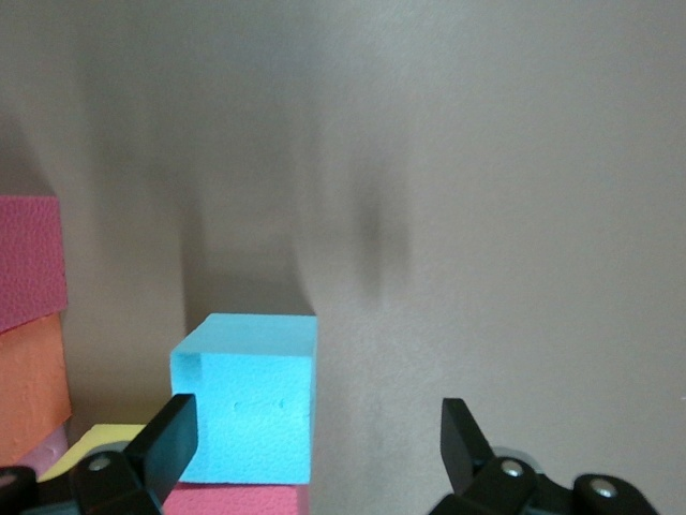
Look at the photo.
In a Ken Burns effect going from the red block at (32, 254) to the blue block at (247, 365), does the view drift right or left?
right

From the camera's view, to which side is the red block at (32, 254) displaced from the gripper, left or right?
left

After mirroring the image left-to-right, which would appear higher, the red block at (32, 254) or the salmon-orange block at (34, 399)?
the red block

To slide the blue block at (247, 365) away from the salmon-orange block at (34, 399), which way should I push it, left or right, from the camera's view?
right

